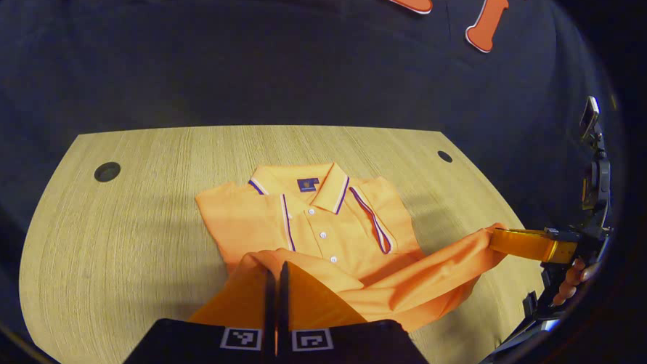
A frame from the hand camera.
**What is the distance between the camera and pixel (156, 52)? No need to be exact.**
Depth: 27 cm.

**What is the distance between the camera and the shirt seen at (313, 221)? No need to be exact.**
Depth: 35 cm.

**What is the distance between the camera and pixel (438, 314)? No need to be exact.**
Depth: 27 cm.

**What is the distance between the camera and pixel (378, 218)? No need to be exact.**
Depth: 38 cm.

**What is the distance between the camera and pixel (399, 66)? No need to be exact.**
Depth: 45 cm.

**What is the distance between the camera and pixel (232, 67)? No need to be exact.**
Depth: 36 cm.

